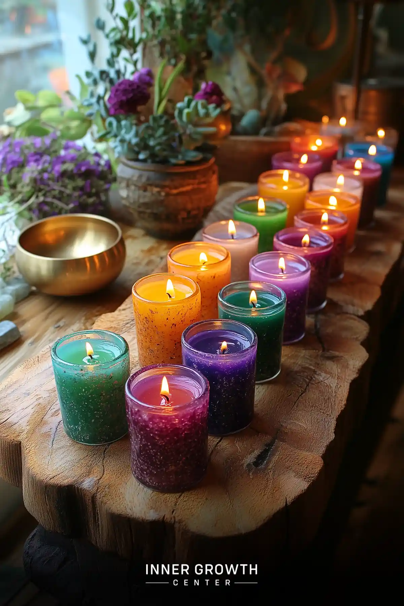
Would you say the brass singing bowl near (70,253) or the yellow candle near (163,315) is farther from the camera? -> the brass singing bowl
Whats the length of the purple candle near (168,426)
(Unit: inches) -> 3.3 inches
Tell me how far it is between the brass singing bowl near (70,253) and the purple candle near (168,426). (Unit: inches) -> 13.6 inches
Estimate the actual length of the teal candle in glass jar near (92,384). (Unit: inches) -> 3.0 inches
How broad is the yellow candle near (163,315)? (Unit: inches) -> 1.9 inches
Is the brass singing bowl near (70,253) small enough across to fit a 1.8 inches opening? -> no
